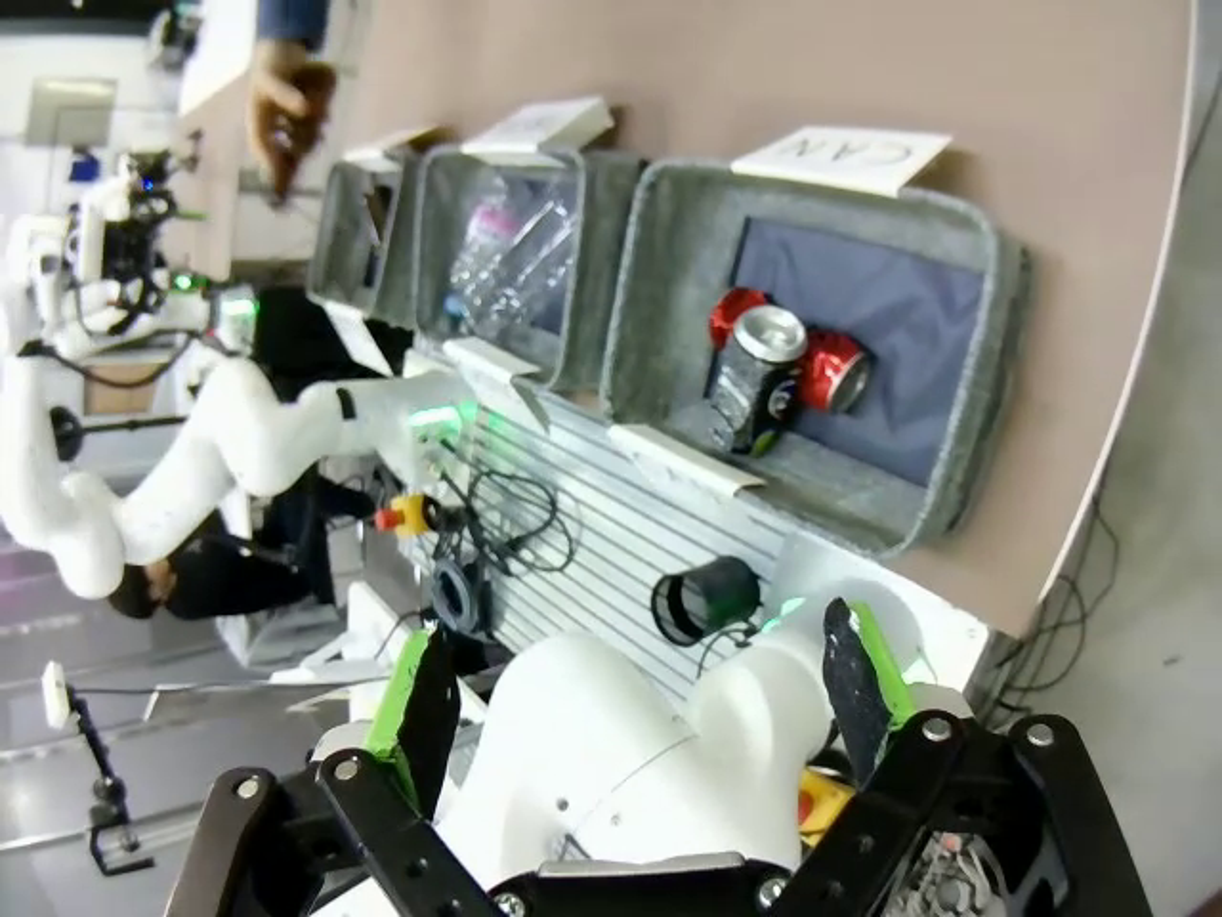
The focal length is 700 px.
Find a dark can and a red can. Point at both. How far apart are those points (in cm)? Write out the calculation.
Dark can: pixel (753, 400), depth ≈ 49.4 cm
Red can: pixel (837, 362), depth ≈ 47.5 cm
Difference in the image plane ≈ 6.4 cm
Depth difference = 49.4 − 47.5 = 1.9 cm
Distance = √(difference in the image plane² + depth difference²) = √(6.4² + 1.9²) = 6.7 cm
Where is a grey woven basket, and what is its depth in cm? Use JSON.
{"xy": [694, 209], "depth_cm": 54.9}
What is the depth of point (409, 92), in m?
0.917
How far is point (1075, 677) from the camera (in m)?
1.181
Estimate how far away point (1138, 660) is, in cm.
107.5
